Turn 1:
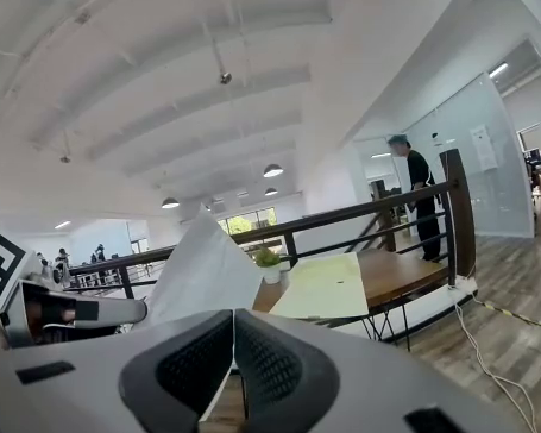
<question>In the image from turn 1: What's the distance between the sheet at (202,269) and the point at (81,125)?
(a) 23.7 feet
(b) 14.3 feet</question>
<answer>b</answer>
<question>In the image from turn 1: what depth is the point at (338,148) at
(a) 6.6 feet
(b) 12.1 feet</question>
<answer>b</answer>
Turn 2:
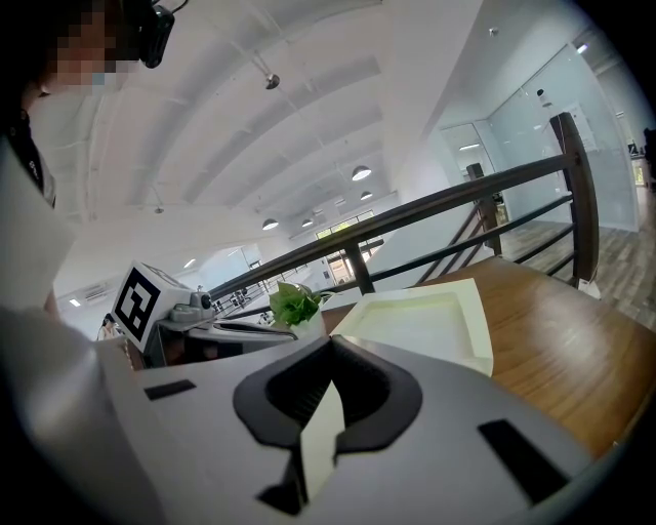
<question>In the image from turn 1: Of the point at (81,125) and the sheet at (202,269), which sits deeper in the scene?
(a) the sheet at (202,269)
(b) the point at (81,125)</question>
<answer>b</answer>
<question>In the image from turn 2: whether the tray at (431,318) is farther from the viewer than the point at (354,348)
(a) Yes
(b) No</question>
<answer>a</answer>
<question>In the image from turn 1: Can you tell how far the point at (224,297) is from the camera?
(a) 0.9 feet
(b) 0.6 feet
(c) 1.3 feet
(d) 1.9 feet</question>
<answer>b</answer>
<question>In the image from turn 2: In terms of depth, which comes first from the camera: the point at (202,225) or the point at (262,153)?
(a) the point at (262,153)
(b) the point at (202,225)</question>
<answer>a</answer>
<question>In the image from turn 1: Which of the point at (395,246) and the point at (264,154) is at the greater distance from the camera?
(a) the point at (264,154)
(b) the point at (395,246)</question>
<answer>a</answer>
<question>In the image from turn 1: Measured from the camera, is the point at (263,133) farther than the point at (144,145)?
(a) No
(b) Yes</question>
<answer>b</answer>
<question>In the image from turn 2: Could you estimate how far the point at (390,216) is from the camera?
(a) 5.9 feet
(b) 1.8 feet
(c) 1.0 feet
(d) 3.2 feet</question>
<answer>b</answer>
